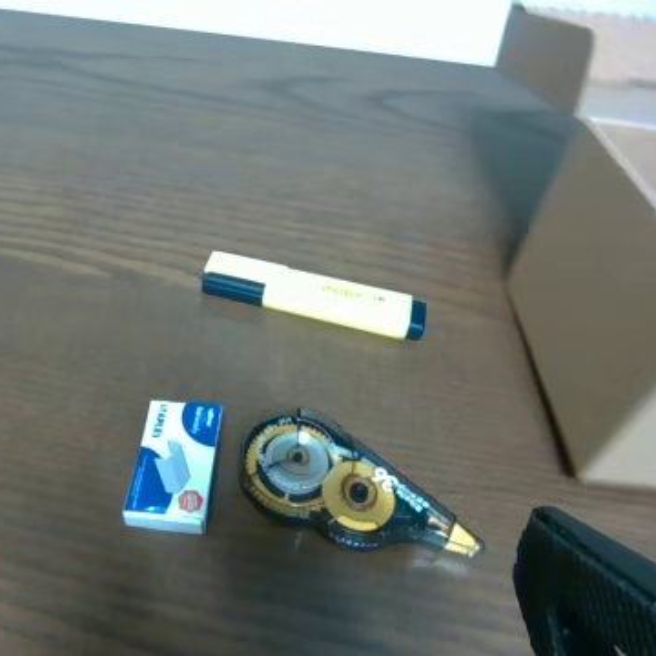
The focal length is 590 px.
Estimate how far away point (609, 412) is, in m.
0.23
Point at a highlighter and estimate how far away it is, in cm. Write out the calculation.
Pixel: (250, 281)
Edges: (204, 270), (425, 322)
Span in the image = √((425 − 204)² + (322 − 270)²) = 227 px
Real span ≈ 11.7 cm
Depth = focal length × real span ÷ span in the image = 590 × 11.7 ÷ 227 = 30.4 cm
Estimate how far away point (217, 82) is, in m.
0.49
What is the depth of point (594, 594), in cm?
7.5
